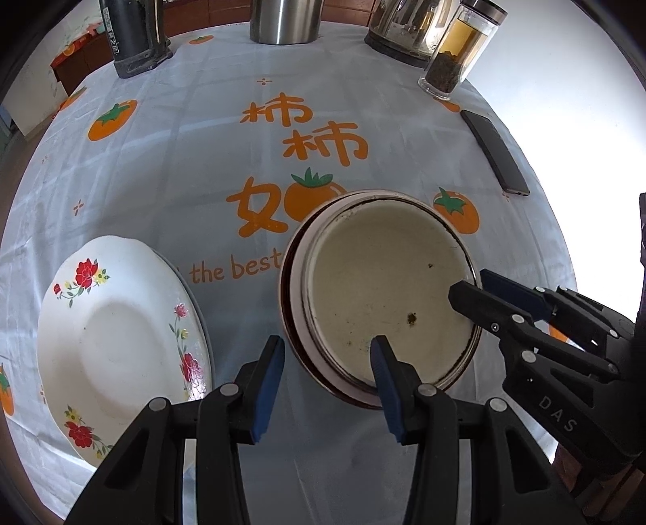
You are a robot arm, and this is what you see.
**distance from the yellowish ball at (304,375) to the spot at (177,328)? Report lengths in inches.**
I don't see the yellowish ball anywhere in the frame.

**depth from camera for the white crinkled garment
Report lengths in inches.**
I can't tell, because I don't see any white crinkled garment.

